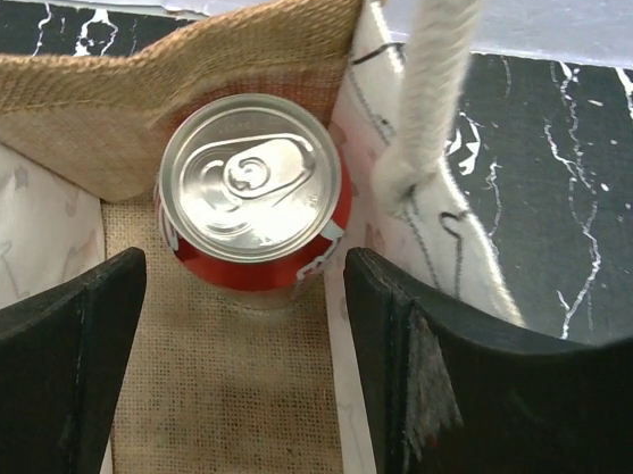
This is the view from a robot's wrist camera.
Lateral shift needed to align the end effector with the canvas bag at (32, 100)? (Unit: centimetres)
left 5.7 centimetres
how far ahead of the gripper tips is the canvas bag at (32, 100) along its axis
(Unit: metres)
0.018 metres
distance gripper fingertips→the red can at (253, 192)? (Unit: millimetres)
29 millimetres
